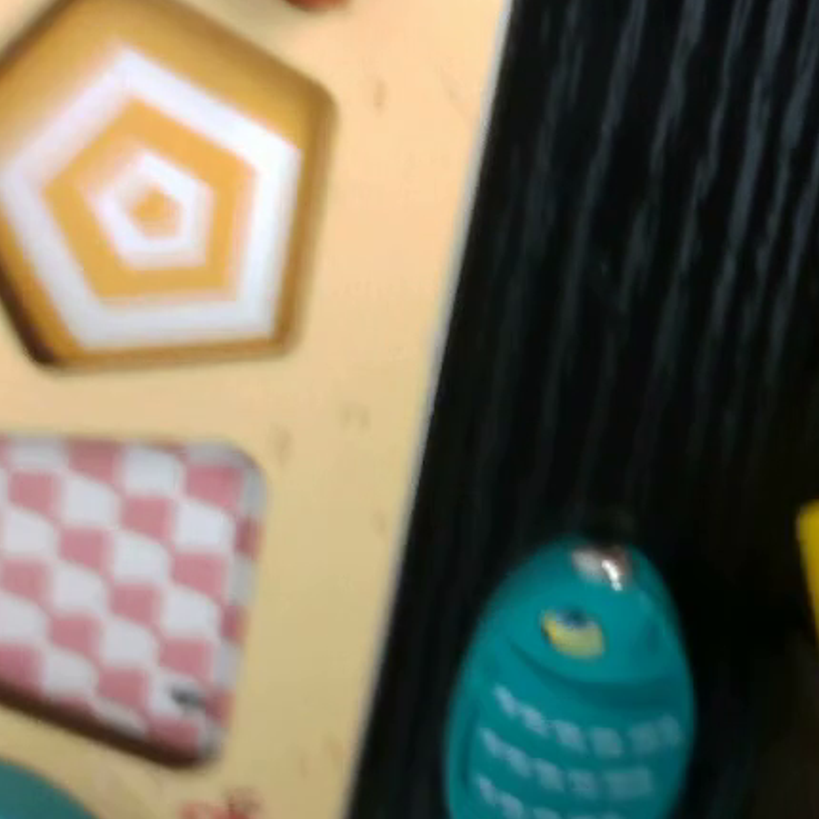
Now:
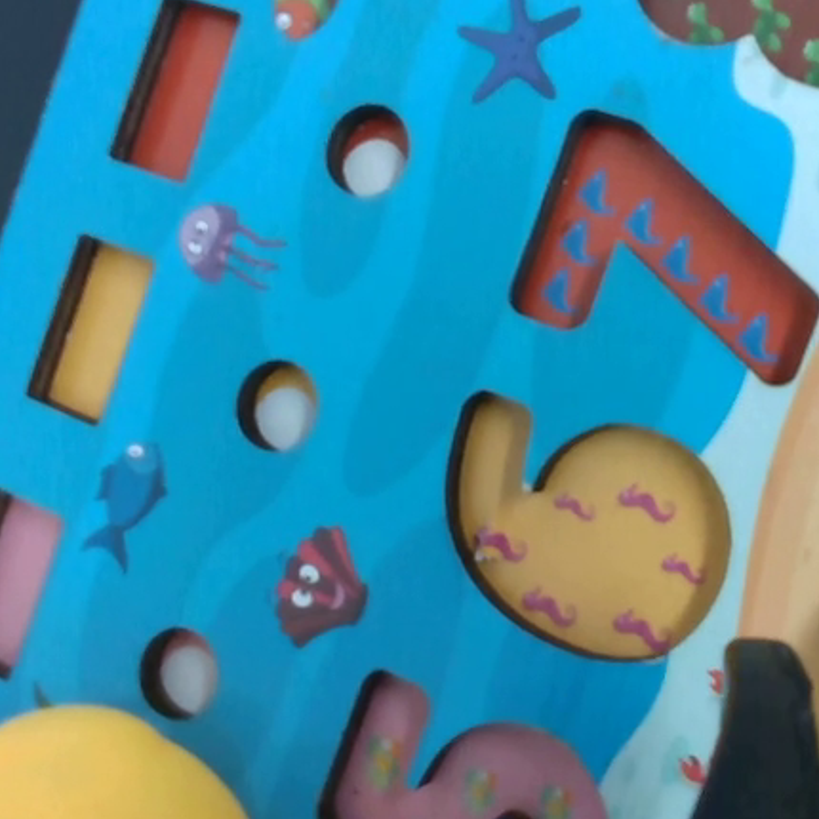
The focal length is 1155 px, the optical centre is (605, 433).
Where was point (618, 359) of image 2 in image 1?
out of view
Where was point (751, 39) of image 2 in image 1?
out of view
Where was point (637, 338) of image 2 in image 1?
out of view
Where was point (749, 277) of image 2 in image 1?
out of view
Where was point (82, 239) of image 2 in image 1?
out of view
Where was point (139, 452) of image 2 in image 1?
out of view
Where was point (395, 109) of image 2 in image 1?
out of view
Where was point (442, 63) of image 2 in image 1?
out of view
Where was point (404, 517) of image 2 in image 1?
out of view
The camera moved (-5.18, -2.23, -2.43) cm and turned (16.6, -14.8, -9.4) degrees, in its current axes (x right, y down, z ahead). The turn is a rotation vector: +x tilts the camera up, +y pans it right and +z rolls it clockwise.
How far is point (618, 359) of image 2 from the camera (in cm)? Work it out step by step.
Same point in image 1: out of view, so can't triangulate
Depth ≈ 12.8 cm
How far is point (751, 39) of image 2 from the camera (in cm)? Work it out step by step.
Same point in image 1: out of view, so can't triangulate
Depth ≈ 12.7 cm
